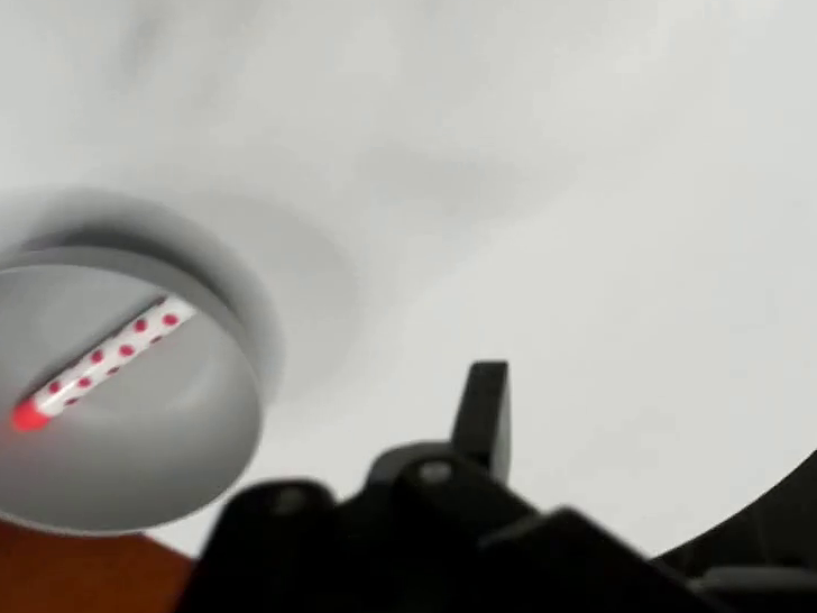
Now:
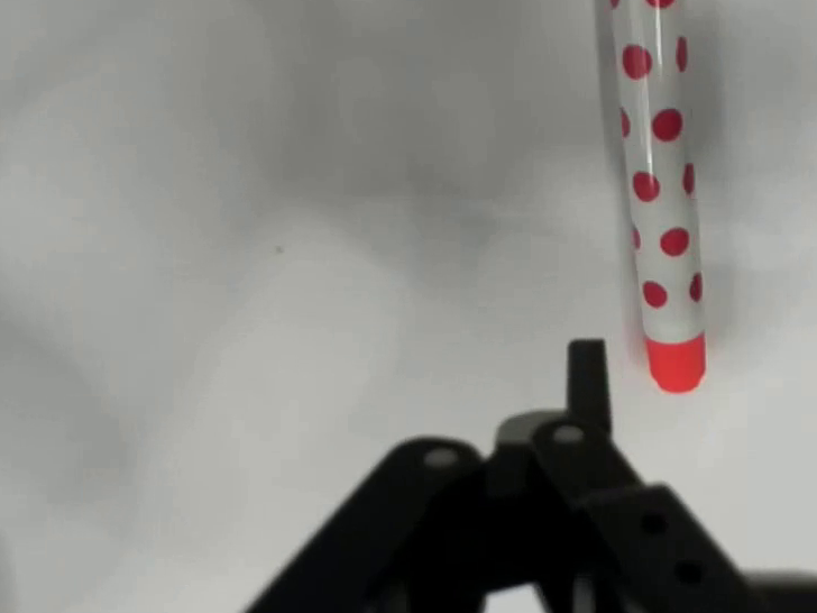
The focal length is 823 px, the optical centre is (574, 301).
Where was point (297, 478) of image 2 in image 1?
[434, 320]
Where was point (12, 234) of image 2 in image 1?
[334, 187]
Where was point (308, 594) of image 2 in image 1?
on the gripper
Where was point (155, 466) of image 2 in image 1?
[367, 308]
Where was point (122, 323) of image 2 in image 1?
[371, 233]
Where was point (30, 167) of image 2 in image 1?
[350, 158]
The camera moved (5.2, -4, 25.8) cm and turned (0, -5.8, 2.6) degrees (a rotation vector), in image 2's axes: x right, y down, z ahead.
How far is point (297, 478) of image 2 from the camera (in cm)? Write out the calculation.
In image 1: (434, 320)
Lens distortion: small
With the camera's turn undone = (434, 320) rotated by (0, 5.8, -2.6) degrees = (520, 324)
Parallax in x = 520 - 297 = 223 px
Pixels from centre = 520 - 574 = -54 px
Depth = (focal length · move right - pixels from centre · move ahead) / parallax = (823 · 5.2 - (-54) · 25.8) / 223 = (4279.6 - (-1393.2)) / 223 = 5672.8 / 223 = 25.4 cm
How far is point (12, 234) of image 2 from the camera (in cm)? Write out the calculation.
In image 1: (334, 187)
Lens distortion: small
With the camera's turn undone = (334, 187) rotated by (0, 5.8, -2.6) degrees = (417, 199)
Parallax in x = 417 - 12 = 405 px
Pixels from centre = 417 - 574 = -157 px
Depth = (focal length · move right - pixels from centre · move ahead) / parallax = (823 · 5.2 - (-157) · 25.8) / 405 = (4279.6 - (-4050.6)) / 405 = 8330.2 / 405 = 20.6 cm
